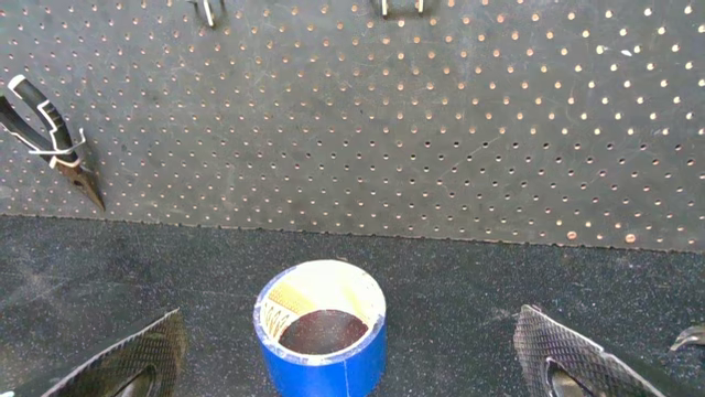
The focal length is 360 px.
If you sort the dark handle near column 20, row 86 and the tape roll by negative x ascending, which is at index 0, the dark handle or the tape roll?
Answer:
the tape roll
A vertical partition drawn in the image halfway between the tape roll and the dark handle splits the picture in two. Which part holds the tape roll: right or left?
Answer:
right
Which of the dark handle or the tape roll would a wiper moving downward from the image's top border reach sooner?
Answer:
the dark handle
